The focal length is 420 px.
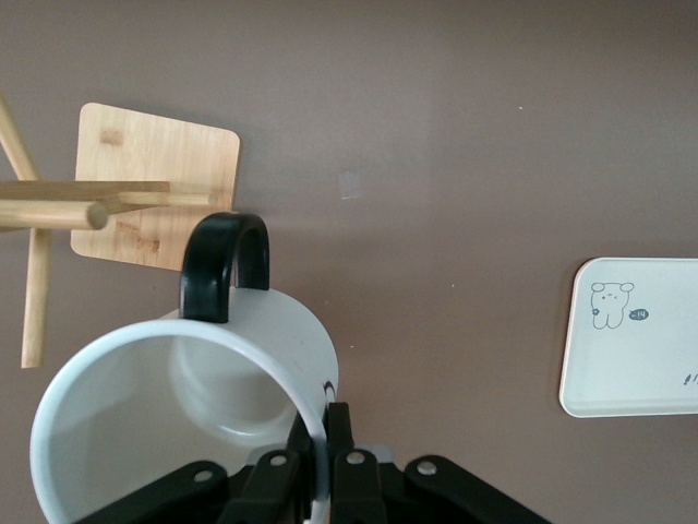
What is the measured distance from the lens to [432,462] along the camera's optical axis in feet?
0.37

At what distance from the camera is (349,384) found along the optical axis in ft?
1.73

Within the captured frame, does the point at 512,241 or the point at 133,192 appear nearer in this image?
the point at 133,192

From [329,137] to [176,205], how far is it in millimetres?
180

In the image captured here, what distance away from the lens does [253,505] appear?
0.296 feet

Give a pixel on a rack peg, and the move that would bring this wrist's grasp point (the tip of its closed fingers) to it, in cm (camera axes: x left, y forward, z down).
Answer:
(65, 209), offset (8.8, -2.0, -8.2)

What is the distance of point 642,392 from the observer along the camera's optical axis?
57.7 centimetres

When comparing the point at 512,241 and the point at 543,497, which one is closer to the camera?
the point at 512,241

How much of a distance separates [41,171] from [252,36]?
0.865ft

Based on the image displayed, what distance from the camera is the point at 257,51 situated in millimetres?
443

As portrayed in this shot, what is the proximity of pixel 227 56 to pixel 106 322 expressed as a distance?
1.065ft

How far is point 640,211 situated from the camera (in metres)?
0.53

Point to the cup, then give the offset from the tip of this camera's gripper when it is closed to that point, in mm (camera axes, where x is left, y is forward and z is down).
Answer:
[143,405], offset (76, 8, -5)

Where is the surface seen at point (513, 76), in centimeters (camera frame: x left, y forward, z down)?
(-18.3, 47.7, -21.6)

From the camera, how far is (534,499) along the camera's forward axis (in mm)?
592

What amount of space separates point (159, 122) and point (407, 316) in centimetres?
35.0

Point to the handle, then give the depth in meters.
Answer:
[224,263], 0.137 meters

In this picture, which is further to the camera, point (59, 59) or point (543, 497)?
point (543, 497)

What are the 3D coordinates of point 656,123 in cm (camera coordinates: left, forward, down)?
(-36.7, 50.7, -17.3)

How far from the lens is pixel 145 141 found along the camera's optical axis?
1.439ft
